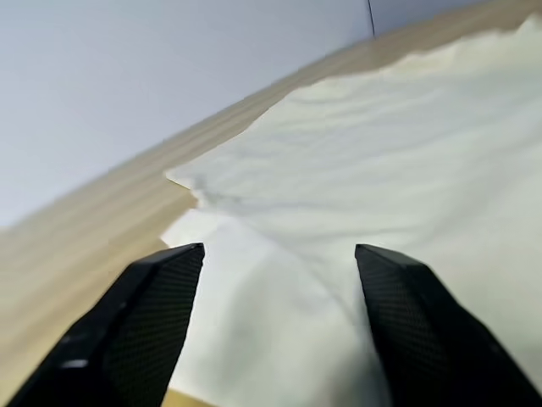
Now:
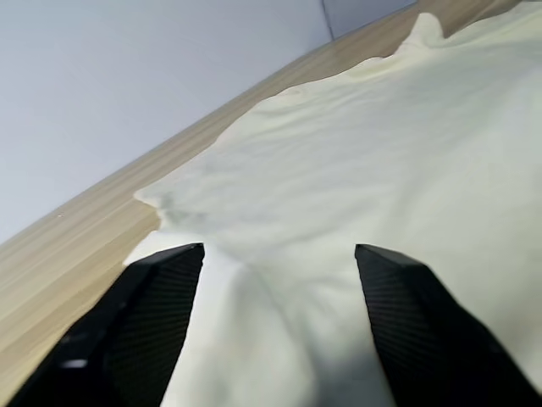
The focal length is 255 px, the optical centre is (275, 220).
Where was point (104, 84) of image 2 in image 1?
[163, 55]
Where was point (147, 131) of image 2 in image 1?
[200, 104]
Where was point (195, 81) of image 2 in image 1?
[248, 55]
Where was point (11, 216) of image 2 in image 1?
[72, 180]
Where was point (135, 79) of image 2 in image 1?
[192, 51]
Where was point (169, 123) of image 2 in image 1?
[221, 97]
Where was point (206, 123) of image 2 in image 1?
[258, 97]
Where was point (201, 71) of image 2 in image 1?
[254, 45]
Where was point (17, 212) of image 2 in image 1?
[77, 177]
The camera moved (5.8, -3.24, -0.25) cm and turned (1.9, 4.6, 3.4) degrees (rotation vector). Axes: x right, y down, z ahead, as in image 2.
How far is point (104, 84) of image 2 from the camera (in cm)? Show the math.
In image 1: (163, 55)
Lens distortion: small
With the camera's turn undone = (163, 55) rotated by (-1.9, -4.6, -3.4) degrees = (131, 68)
Shift in x = 131 - 104 = 27 px
Pixels from centre = 131 - 275 = -144 px
Depth = (focal length × move right - pixels from centre × move ahead) / shift = (255 × 5.8 - (-144) × (-0.25)) / 27 = (1479 - 36) / 27 = 1443 / 27 = 53.4 cm
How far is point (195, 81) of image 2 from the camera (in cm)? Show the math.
In image 1: (248, 55)
Lens distortion: small
With the camera's turn undone = (248, 55) rotated by (-1.9, -4.6, -3.4) degrees = (218, 67)
Shift in x = 218 - 195 = 23 px
Pixels from centre = 218 - 275 = -57 px
Depth = (focal length × move right - pixels from centre × move ahead) / shift = (255 × 5.8 - (-57) × (-0.25)) / 23 = (1479 - 14.25) / 23 = 1464.75 / 23 = 63.7 cm
